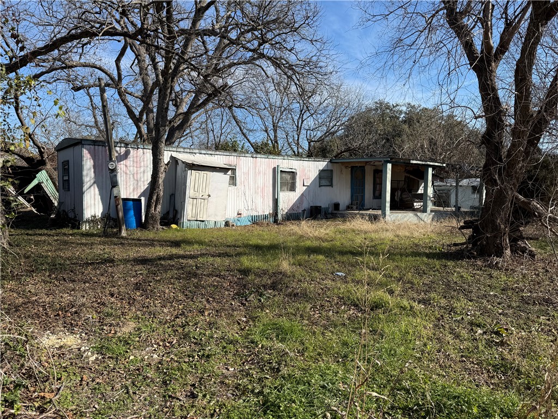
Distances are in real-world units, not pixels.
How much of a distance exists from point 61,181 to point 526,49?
12.7 meters

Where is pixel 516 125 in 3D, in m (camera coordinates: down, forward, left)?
(-1.34, 5.54, -3.82)

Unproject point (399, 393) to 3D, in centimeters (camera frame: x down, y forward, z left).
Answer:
(135, 253, -88)

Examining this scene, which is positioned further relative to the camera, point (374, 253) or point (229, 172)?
point (229, 172)

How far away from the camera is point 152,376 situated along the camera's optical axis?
2789 mm

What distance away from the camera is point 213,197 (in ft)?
38.2

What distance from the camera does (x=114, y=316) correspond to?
3.92 m

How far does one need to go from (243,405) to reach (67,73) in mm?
8493

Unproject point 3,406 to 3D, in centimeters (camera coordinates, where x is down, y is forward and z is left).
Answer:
(126, 222, 177)

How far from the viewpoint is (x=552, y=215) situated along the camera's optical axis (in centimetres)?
517

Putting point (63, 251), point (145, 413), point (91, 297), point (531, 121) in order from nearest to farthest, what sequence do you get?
point (145, 413) → point (91, 297) → point (531, 121) → point (63, 251)

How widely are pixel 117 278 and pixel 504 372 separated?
501cm

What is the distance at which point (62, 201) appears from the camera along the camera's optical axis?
11.3 m

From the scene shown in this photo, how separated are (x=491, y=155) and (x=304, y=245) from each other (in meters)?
4.22

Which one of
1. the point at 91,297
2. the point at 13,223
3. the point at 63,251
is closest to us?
the point at 91,297

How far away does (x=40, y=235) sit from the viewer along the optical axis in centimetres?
896

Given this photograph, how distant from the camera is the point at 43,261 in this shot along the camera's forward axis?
6160mm

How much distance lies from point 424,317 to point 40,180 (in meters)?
13.9

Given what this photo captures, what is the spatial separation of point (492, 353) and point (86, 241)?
27.1 ft

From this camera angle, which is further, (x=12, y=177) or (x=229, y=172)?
(x=229, y=172)

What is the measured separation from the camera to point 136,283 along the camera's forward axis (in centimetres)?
511

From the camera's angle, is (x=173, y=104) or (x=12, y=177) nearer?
(x=12, y=177)

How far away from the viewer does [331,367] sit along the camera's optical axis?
2854mm
